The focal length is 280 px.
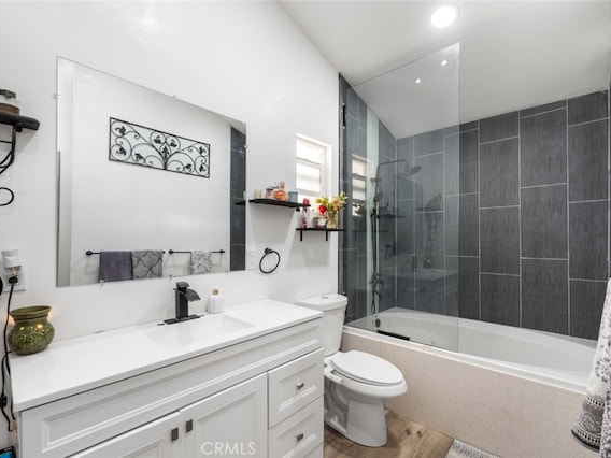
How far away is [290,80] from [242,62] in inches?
17.0

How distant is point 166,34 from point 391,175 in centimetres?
190

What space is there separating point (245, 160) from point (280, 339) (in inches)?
42.8

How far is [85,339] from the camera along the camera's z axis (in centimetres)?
111

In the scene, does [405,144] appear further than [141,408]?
Yes

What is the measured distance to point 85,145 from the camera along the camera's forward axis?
1.16 m

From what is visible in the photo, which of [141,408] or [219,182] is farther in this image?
[219,182]

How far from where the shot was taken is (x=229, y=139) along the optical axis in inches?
66.9

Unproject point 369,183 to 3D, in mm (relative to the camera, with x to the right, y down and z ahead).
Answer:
(574, -415, 2601)

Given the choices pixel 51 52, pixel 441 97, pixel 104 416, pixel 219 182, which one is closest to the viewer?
pixel 104 416

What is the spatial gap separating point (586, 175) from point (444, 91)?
147 centimetres

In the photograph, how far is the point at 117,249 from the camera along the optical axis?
125cm

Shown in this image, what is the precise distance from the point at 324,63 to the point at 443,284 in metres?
2.05

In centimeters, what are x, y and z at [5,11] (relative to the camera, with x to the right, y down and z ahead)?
(-108, -78, 98)

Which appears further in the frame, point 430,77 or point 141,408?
point 430,77

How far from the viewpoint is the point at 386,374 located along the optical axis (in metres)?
1.78

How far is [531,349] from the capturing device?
252 cm

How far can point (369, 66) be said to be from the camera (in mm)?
2457

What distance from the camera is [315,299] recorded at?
215 cm

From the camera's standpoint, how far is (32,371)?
83cm

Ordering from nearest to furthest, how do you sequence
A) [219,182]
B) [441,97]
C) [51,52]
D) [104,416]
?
[104,416], [51,52], [219,182], [441,97]

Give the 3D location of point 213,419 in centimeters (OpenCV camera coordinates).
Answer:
(-35, 72, 106)

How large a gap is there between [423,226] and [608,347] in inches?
62.4
